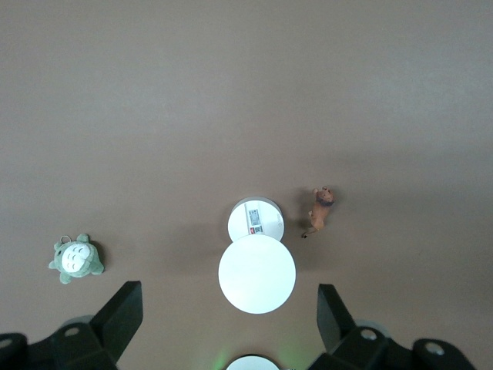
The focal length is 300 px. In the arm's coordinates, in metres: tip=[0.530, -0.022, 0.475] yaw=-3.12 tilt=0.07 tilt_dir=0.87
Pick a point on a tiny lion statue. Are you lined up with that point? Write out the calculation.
Tiny lion statue: at (324, 196)
Where the gripper would land: (254, 185)
Gap right in the image ≈ 0.134 m
Gap up in the image ≈ -0.015 m
Image right, in the arm's axes = (cos(yaw), sin(yaw)) = (cos(-3.12), sin(-3.12)) = (-1.000, -0.022)
Image up, in the arm's axes = (-sin(yaw), cos(yaw)) = (0.022, -1.000)
Move = gap right × image right + gap up × image up = 0.134 × (-1.000, -0.022) + (-0.015) × (0.022, -1.000) = (-0.134, 0.012) m
New position = tip + move = (0.530, -0.022) + (-0.134, 0.012) = (0.396, -0.010) m
Distance to move = √((-0.134)² + 0.012²) = 0.135 m
Lined up (within 0.02 m)? 0.135 ≥ 0.02, so no
